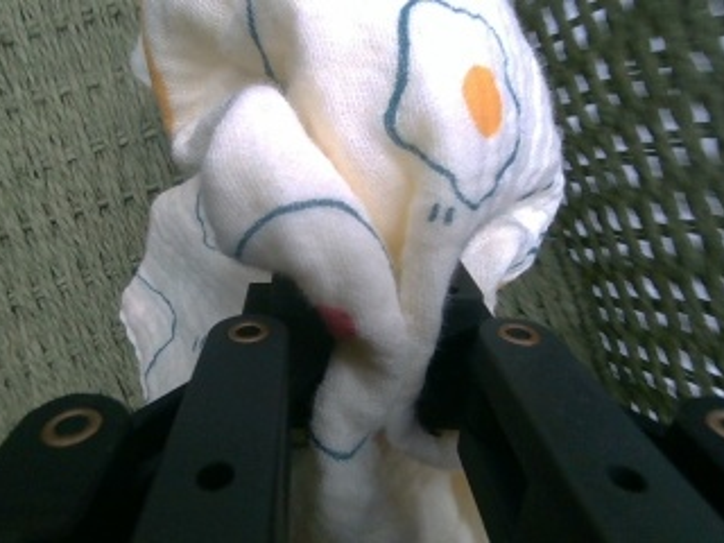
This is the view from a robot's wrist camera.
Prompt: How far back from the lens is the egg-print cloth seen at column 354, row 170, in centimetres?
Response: 8.5

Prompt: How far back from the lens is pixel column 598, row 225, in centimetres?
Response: 19.8

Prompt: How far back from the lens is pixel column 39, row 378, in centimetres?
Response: 17.5

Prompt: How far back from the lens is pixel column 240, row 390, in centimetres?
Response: 6.4

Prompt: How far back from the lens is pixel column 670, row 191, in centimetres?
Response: 16.4

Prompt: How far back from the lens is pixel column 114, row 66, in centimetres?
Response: 18.6

